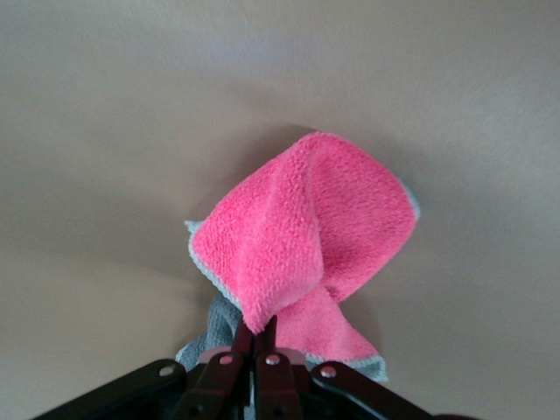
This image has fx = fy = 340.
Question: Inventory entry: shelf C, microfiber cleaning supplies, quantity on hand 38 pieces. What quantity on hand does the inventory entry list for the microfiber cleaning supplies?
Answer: The entry lists 38 pieces on hand.

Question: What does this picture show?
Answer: A black gripper is at a crumpled pink cloth with light blue edging, against a plain pale surface.

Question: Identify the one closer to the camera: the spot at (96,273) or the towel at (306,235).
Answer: the towel at (306,235)

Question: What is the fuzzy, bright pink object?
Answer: A cloth or small towel.

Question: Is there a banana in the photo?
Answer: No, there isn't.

